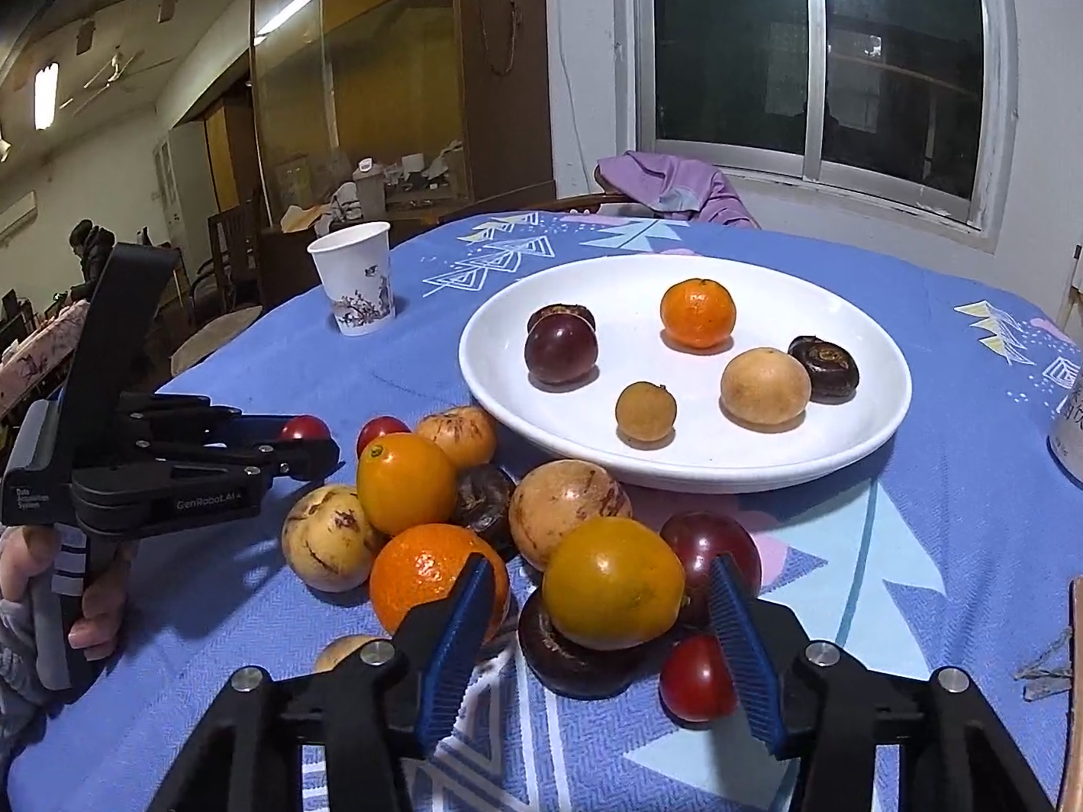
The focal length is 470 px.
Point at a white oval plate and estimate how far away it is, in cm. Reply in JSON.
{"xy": [868, 351], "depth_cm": 25.5}
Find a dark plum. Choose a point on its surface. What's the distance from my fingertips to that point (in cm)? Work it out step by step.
Where the fingertips would meet: pixel (607, 573), depth ≈ 12.9 cm
Dark plum: pixel (560, 349), depth ≈ 23.8 cm
Ahead = object depth − fingertip depth = 23.8 − 12.9 = 10.9 cm
Right of the fingertips ≈ -2.3 cm
Down from the fingertips ≈ -8.5 cm
Distance = √(ahead² + right² + down²) = √(10.9² + (-2.3)² + (-8.5)²) = 14.0 cm
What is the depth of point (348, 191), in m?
1.11
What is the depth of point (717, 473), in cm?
16.2
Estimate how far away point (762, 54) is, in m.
0.99
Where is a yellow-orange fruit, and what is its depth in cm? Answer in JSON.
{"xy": [614, 581], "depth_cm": 11.4}
